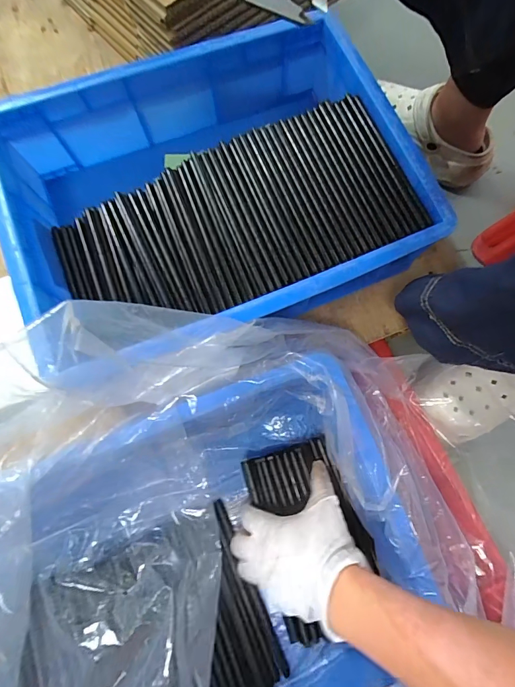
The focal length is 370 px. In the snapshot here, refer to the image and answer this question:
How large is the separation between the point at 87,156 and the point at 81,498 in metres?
0.406

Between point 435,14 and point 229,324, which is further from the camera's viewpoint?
point 435,14

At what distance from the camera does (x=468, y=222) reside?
64.9 cm

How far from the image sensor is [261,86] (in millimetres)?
448

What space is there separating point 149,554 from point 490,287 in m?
0.346

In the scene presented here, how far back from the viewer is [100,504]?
0.430 metres

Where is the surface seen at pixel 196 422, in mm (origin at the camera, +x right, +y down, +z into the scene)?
(-55, 72, 356)

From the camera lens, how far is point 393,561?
340mm

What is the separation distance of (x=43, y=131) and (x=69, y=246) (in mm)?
130

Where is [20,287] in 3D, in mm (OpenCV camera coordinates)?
(-207, -51, 337)

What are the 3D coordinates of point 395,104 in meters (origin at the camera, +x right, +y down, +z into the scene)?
(0.220, -0.379, 0.544)

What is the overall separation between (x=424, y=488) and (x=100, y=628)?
297 mm

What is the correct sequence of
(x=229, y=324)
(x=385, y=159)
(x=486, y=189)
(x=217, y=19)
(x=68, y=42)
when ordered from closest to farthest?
(x=229, y=324), (x=385, y=159), (x=217, y=19), (x=68, y=42), (x=486, y=189)

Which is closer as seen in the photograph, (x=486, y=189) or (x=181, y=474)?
(x=181, y=474)

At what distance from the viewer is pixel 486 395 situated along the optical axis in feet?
1.511

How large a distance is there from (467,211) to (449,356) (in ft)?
1.418

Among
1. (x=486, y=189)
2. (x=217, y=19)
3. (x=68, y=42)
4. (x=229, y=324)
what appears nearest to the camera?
(x=229, y=324)

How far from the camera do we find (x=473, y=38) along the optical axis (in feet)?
1.246

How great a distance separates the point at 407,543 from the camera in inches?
12.55

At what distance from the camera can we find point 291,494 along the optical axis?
40.3 cm

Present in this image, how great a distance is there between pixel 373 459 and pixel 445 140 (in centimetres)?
50.5

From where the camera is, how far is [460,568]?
0.336 meters

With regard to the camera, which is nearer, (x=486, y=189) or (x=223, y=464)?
(x=223, y=464)
